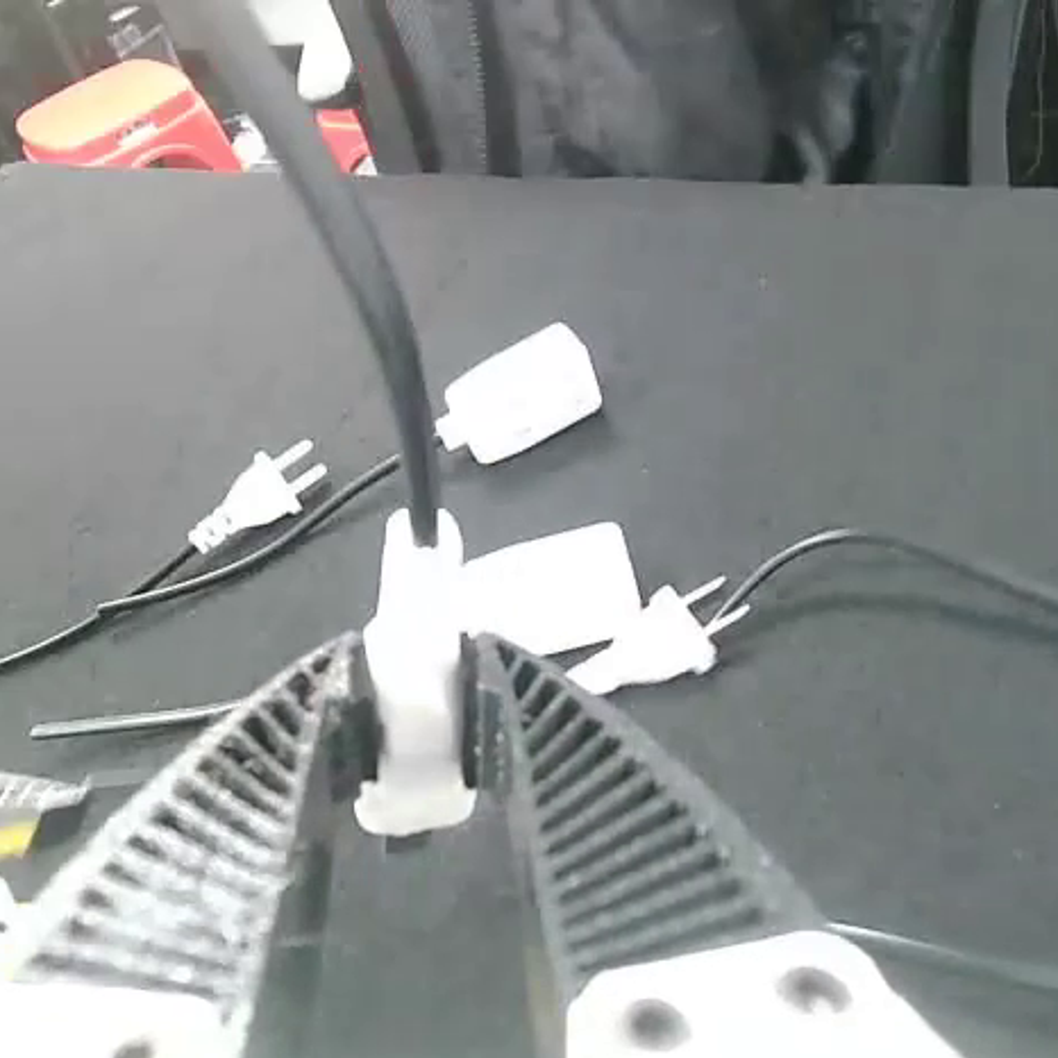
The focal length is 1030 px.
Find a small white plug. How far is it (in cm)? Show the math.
Pixel: (664, 645)
Endpoints: (636, 616), (687, 671)
Span in pixels = sqrt((687 - 636)**2 + (671 - 616)**2) = 75 px
Actual span ~ 2.0 cm
Distance from the camera = focal length * actual span / span in pixels = 1030 * 2.0 / 75 = 27.5 cm
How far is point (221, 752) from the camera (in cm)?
10.4
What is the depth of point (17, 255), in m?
0.605
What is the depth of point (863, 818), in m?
0.234
